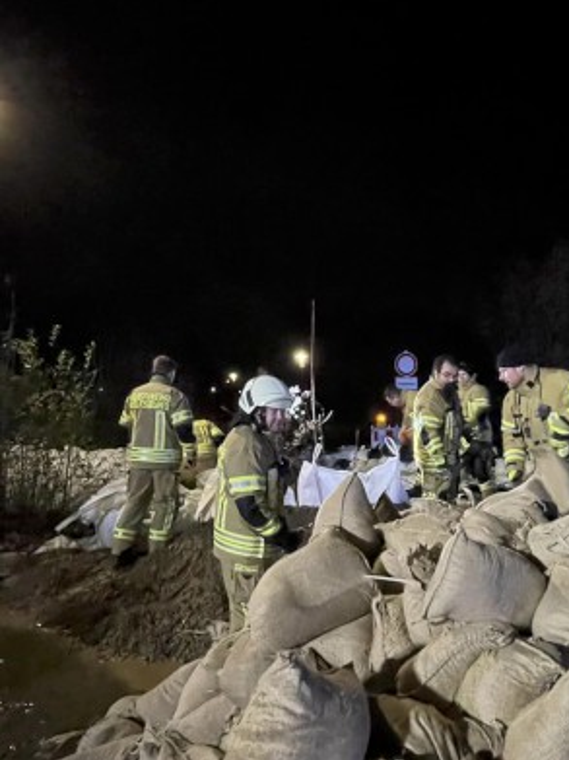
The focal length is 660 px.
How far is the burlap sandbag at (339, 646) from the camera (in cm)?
252.0
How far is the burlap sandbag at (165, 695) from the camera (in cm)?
286.5
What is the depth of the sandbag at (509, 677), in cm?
201.0
